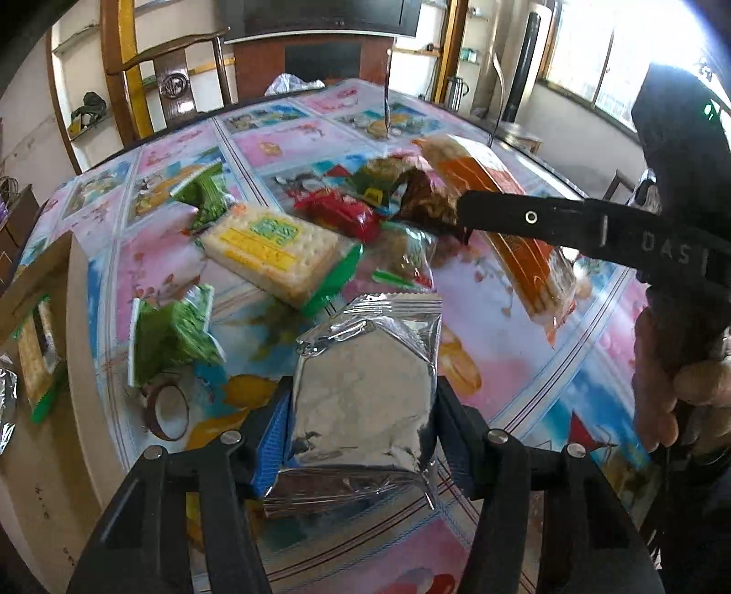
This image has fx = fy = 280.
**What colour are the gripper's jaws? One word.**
Black

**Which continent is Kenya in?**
Kenya is in Africa.

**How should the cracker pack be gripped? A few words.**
Gently, to avoid crushing it

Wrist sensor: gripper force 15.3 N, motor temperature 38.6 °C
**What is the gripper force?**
The gripper force is 15.3 N.

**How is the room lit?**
Bright daylight comes in through the window at the upper right.

**Is it the yellow-green cracker pack at pixel x=274, y=251 or the silver foil snack packet at pixel x=366, y=389 that's farther from the camera?**
The yellow-green cracker pack, it's more distant.

